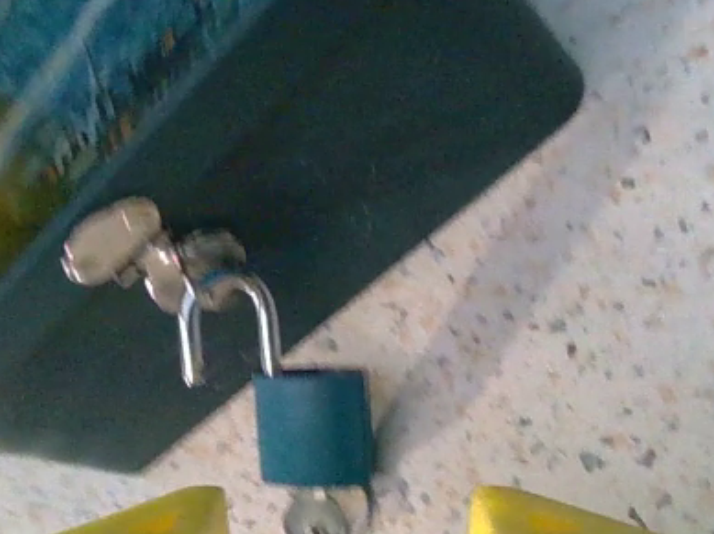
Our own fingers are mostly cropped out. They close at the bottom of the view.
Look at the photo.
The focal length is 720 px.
Is the gripper lined up with the key seen at (329, 516) to within 2 cm? Yes or no? Answer: No.
Give the along-axis distance from the fingertip plane to the padlock seen at (314, 426). (Unit: centimeters) Leave out the unit. Answer: 4.3
What's the distance from my viewpoint to the key seen at (329, 516), in centimeters? Leave out the unit. Answer: 15.3
Sideways, where's the padlock seen at (314, 426) compared to the fingertips, in centimeters? Leave out the unit. Positive means left. Answer: +0.6
